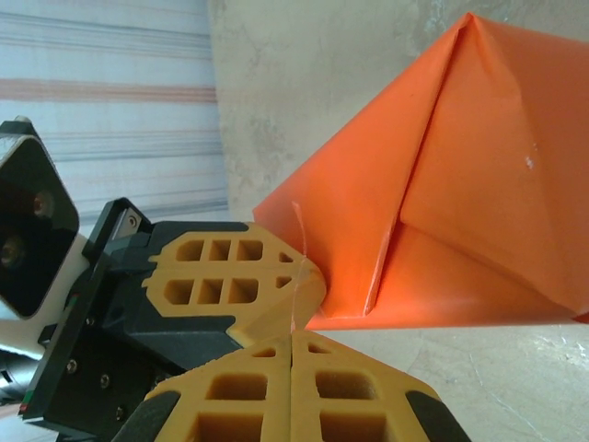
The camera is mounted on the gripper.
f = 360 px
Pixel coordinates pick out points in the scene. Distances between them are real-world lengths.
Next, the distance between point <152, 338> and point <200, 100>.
67.9 cm

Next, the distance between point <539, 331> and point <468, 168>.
19.5 cm

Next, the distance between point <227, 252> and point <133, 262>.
3.6 cm

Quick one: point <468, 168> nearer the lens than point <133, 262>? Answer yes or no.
yes

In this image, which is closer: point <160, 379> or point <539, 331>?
point <160, 379>

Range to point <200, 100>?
72.5 cm

